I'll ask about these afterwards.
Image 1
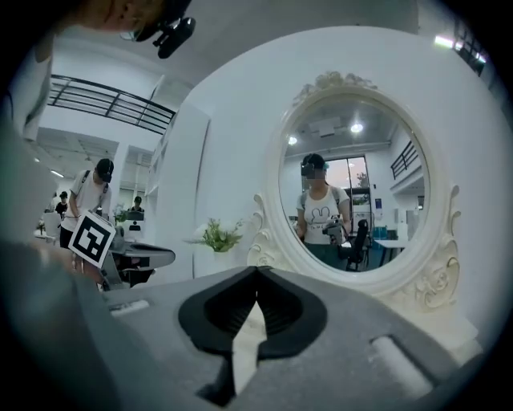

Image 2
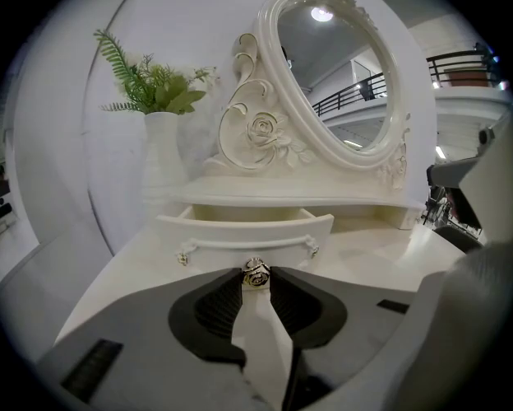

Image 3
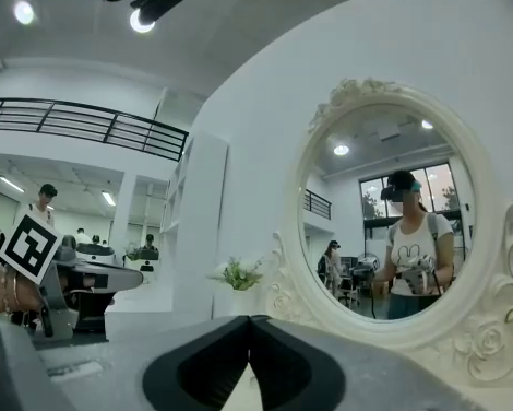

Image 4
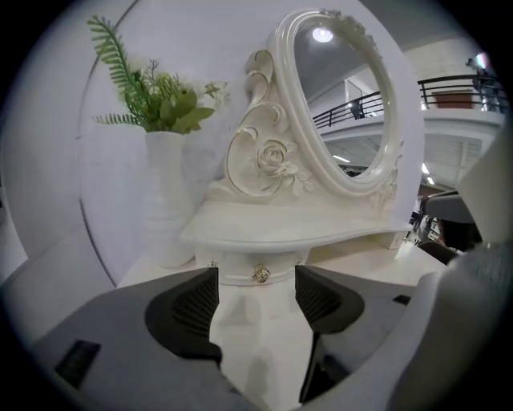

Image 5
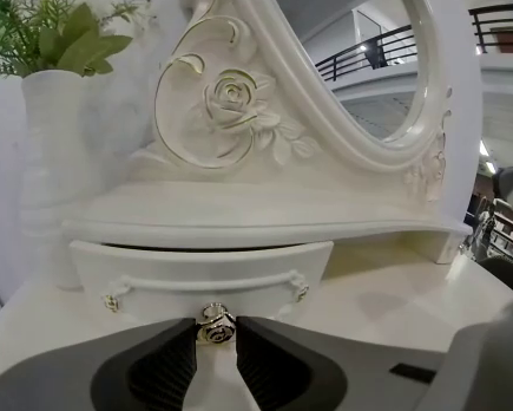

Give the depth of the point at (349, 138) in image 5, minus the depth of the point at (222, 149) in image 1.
-40.2 cm.
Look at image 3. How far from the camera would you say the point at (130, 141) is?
277.2 cm.
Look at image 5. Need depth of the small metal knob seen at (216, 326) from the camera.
8.7 cm.
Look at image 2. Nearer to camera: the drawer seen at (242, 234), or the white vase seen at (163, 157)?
The drawer.
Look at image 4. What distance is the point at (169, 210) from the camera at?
14.6 cm.
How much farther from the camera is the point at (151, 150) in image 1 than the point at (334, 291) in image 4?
199.0 cm.
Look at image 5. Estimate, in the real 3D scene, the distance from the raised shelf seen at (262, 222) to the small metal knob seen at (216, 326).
6.7 cm.
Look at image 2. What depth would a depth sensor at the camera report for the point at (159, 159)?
15.5 cm.
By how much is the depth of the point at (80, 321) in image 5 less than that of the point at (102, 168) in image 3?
221.9 cm.
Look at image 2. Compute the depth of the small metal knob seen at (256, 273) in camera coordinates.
9.8 cm.
